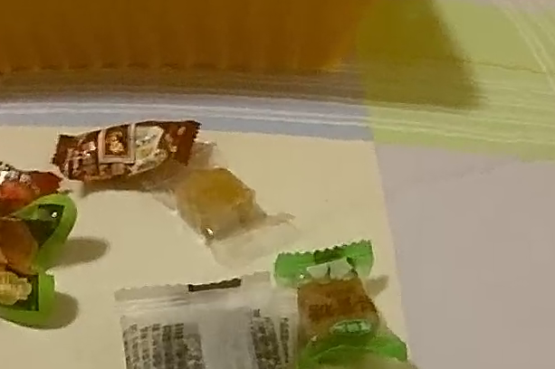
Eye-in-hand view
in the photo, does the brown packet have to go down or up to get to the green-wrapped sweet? down
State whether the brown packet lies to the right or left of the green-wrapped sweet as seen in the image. left
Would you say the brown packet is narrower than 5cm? yes
